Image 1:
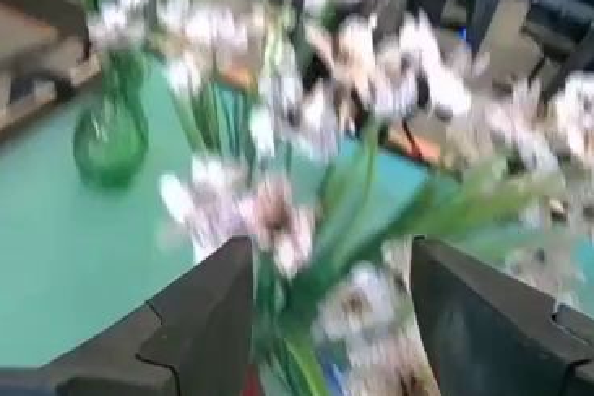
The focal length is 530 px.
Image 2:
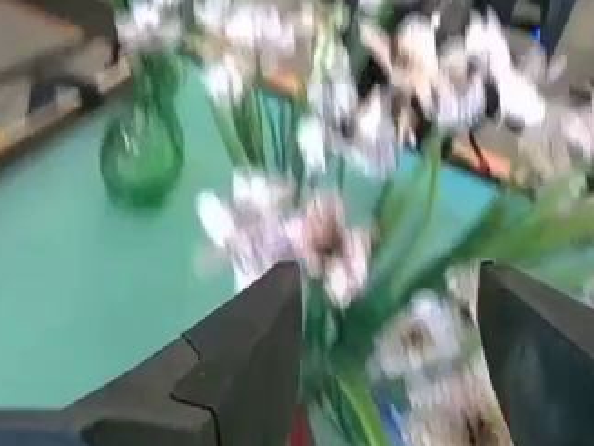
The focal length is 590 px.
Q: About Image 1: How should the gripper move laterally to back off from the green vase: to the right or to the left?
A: right
